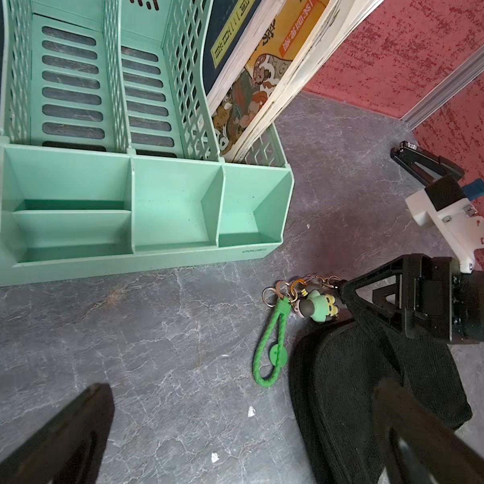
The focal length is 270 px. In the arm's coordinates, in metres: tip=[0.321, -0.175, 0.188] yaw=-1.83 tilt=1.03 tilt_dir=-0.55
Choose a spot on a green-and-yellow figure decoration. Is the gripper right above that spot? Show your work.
Green-and-yellow figure decoration: at (317, 309)
Where the gripper would land: (153, 395)
Gap right in the picture: about 0.174 m
Gap up in the picture: about 0.083 m
Picture right, in the arm's axes = (cos(yaw), sin(yaw)) = (cos(-1.83), sin(-1.83)) = (-0.256, -0.967)
Picture up, in the arm's axes = (-sin(yaw), cos(yaw)) = (0.967, -0.256)
Move = gap right * picture right + gap up * picture up = 0.174 * (-0.256, -0.967) + 0.083 * (0.967, -0.256) = (0.036, -0.190) m
Target = tip + move = (0.321, -0.175) + (0.036, -0.190) = (0.357, -0.365) m
Distance to move = sqrt(0.036^2 + (-0.190)^2) = 0.193 m
Lined up (within 0.02 m)? 0.193 >= 0.02, so no
